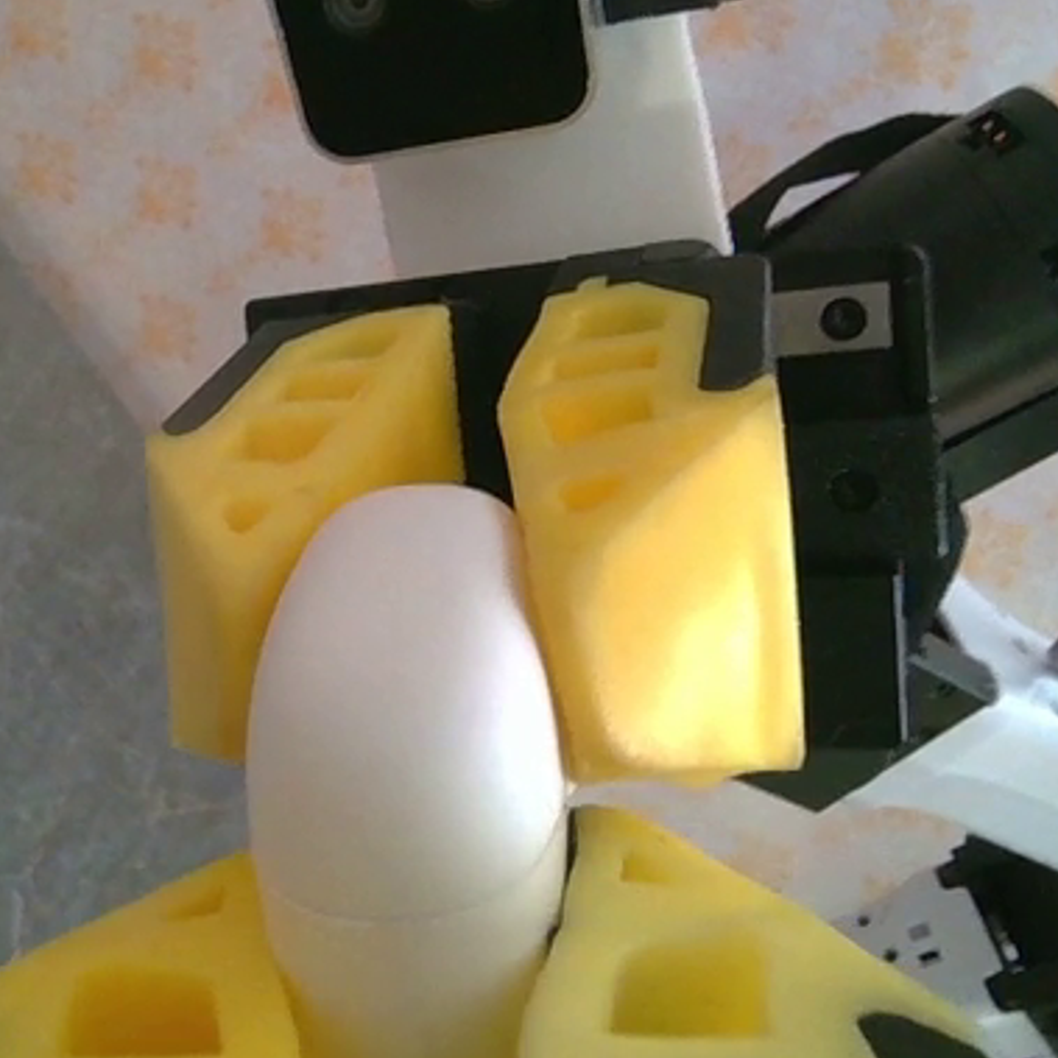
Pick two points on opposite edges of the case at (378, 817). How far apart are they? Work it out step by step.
Real size ~ 2.1 cm
Edges: (249, 817), (568, 817)
Size in pixels = 568 - 249 = 319 px
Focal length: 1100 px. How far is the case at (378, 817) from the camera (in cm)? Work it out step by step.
Distance from the camera = focal length * real size / size in pixels = 1100 * 2.1 / 319 = 7.2 cm
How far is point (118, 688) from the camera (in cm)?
61.2
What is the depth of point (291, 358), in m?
0.13
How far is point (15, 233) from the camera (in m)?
0.79
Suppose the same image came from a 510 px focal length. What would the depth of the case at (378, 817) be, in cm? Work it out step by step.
Distance from the camera = focal length * real size / size in pixels = 510 * 2.1 / 319 = 3.4 cm
